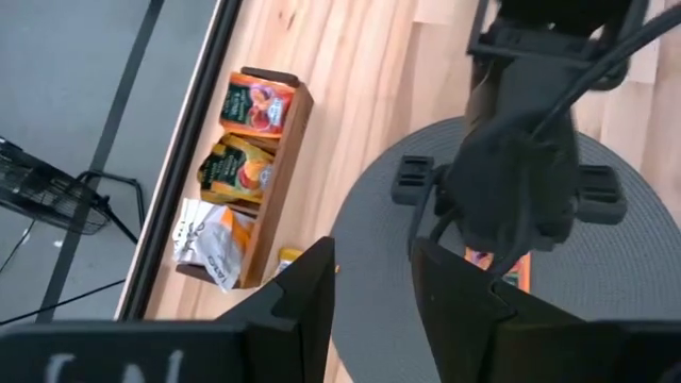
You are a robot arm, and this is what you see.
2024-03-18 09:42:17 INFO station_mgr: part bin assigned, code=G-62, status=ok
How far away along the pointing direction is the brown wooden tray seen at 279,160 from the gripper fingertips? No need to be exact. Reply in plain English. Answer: Moving straight along its axis, the tool tip reaches the level of the brown wooden tray seen at 279,160 after 0.27 meters.
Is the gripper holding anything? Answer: No, nothing can be seen held between the fingers at the bottom of the view.
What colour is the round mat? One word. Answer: Grey
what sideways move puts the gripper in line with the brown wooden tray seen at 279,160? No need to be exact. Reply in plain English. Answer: The side offset from the fingertips to the brown wooden tray seen at 279,160 works out to 0.08 meters left.
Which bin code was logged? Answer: The code is G-62.
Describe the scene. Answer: A camera looks down at a light wooden table with a round dark mat and a narrow wooden box filled with snack-like packets. Dark gripper fingers show at the bottom, and a black robotic device with a cable hangs over the mat. A grey floor with dark stripes is visible past the table's edge.
